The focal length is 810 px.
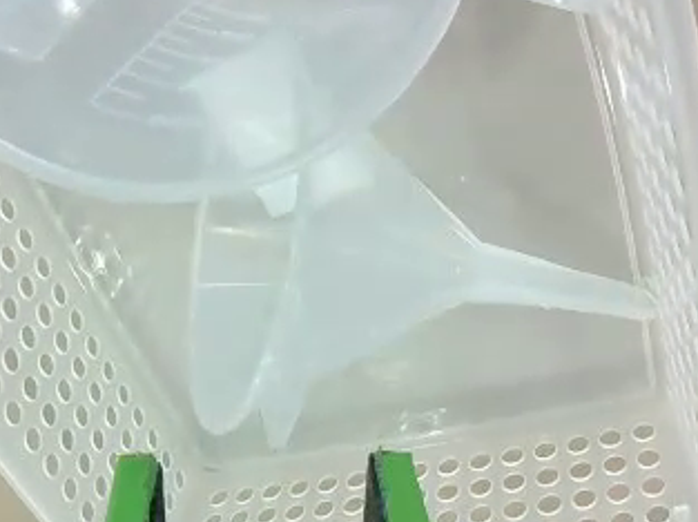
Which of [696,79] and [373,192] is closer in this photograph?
[696,79]

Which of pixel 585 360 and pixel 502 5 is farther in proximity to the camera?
pixel 585 360

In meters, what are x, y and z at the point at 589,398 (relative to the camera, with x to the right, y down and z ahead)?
(0.088, 0.049, 0.282)

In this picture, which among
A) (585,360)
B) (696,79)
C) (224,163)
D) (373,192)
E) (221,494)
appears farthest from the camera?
(221,494)

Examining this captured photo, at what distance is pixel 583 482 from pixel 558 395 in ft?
0.11

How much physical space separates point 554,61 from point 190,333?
15.8 centimetres

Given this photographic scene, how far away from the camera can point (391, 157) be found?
0.799 ft

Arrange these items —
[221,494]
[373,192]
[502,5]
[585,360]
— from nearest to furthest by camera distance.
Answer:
[502,5] → [373,192] → [585,360] → [221,494]

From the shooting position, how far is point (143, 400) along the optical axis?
11.78 inches

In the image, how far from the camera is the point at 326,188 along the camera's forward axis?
0.825 ft

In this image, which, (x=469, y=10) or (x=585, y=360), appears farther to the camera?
(x=585, y=360)

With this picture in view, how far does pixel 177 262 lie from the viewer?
27.3 centimetres

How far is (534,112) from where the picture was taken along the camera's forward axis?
0.755 feet

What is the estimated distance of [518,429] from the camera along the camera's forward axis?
29.2 cm

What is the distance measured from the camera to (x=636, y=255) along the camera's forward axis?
251 millimetres

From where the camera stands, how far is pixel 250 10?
222 mm

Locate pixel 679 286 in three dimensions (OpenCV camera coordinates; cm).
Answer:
(8.9, 0.6, 20.5)

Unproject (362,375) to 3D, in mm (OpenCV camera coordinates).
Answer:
(5, 41, 290)

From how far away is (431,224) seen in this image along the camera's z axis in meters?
0.25

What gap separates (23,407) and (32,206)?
0.07 m

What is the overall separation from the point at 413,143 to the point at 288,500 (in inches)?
5.85

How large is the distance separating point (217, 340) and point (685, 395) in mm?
163
